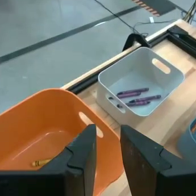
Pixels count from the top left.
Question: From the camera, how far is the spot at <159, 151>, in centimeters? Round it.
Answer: The camera is 7 cm from the spot at <159, 151>.

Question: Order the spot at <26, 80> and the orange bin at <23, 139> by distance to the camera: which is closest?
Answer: The orange bin at <23, 139>, by the look of it.

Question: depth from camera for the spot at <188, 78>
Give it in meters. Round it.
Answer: Depth: 0.58 m.

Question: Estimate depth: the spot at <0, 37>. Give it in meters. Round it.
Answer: Depth: 1.77 m.

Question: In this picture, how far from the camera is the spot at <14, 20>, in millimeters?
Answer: 1949 mm, roughly.

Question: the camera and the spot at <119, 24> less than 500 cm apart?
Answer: Yes.

